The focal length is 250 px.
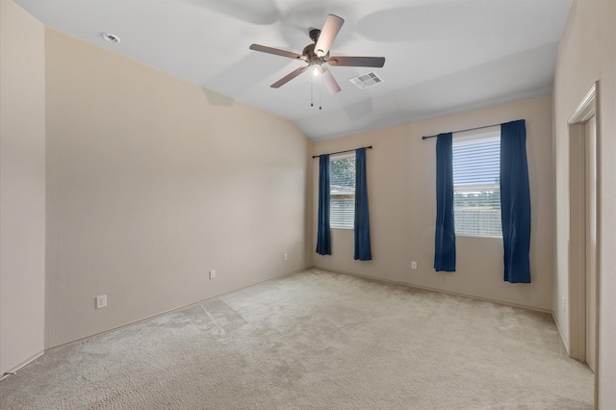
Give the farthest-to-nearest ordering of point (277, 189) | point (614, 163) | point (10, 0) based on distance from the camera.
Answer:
point (277, 189)
point (10, 0)
point (614, 163)

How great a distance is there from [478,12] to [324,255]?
417cm

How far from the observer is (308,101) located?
3.99 metres

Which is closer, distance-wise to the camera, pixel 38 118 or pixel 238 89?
pixel 38 118

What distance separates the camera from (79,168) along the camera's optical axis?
248 cm

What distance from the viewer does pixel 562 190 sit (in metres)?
2.44

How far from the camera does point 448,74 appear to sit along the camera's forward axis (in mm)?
3131

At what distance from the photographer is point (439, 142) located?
3.76 metres

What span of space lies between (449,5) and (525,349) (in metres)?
3.04

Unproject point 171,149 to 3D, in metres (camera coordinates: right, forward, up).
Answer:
(-1.72, 3.19, 0.70)

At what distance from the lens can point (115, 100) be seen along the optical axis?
8.93 feet

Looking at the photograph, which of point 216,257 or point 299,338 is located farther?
point 216,257

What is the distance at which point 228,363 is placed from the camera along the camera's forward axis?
2.10m

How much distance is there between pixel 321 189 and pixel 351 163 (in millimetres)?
779

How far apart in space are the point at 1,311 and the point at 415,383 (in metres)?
3.15

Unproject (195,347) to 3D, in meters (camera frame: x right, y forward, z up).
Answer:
(-1.04, 2.35, -1.33)

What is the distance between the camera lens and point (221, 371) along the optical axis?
199 cm

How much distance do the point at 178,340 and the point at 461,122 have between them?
448 centimetres

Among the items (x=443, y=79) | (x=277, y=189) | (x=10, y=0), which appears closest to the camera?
(x=10, y=0)

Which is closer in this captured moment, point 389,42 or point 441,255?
point 389,42

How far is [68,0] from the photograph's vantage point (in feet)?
6.65

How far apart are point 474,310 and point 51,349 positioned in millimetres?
4473

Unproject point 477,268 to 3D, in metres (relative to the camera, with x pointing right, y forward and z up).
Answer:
(2.37, 3.53, -0.88)
